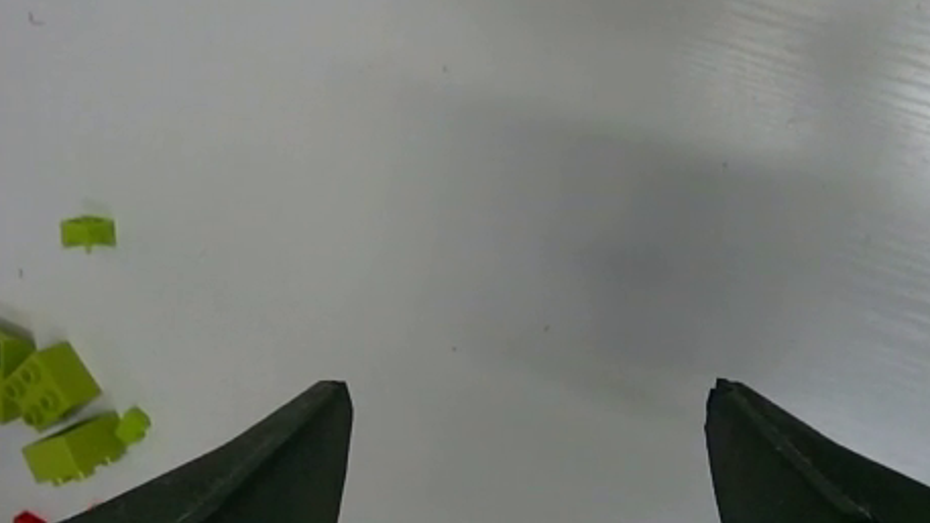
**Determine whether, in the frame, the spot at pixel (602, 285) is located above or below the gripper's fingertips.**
above

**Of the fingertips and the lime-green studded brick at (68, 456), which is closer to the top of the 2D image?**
the fingertips

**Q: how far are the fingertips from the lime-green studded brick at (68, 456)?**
32.0 centimeters

